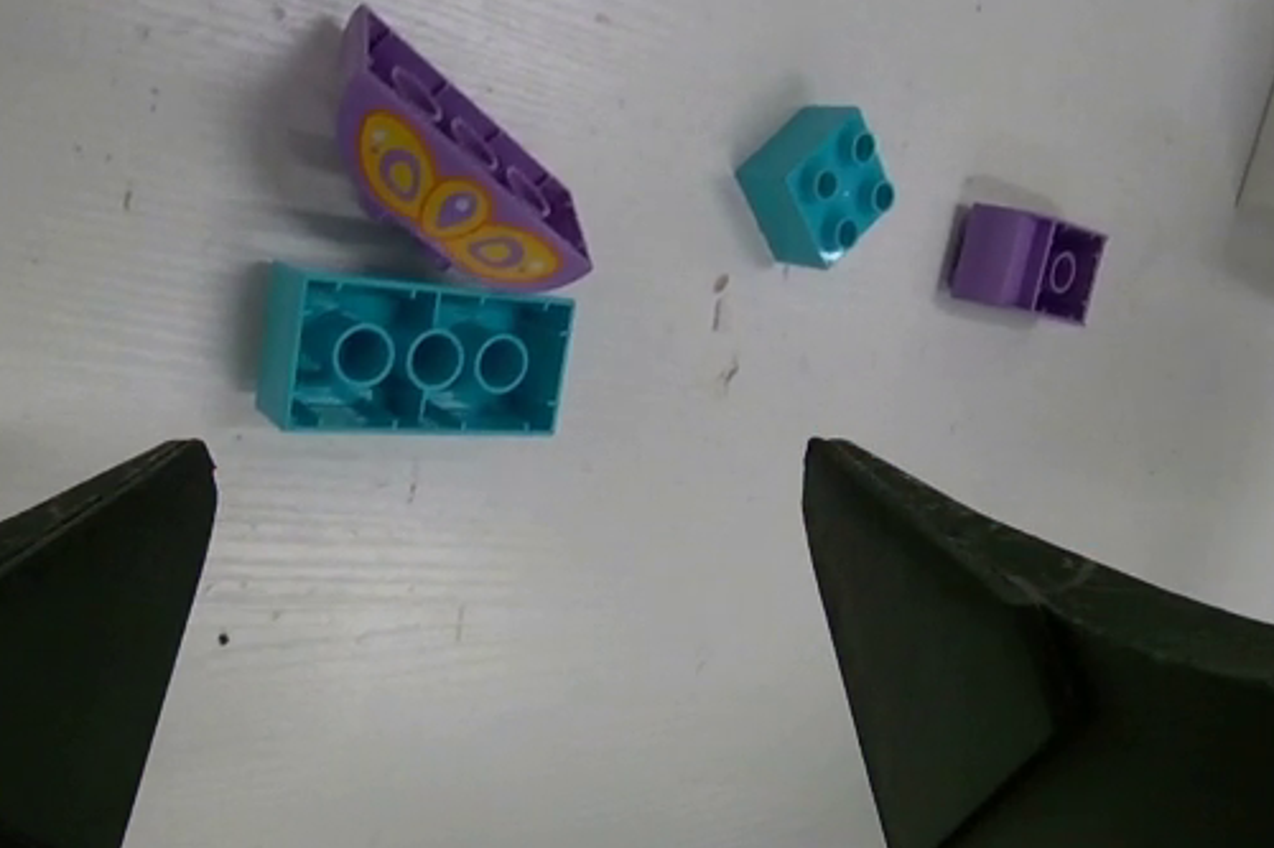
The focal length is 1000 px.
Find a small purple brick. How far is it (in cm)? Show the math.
Location: (1023, 261)
Edges: (1014, 309), (1038, 215)
Size in the image = √((1038 − 1014)² + (309 − 215)²) = 97 px
True size ≈ 3.0 cm
Distance = focal length × true size / size in the image = 1000 × 3.0 / 97 = 30.9 cm
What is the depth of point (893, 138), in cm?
29.7
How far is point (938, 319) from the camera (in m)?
0.33
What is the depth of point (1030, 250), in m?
0.31
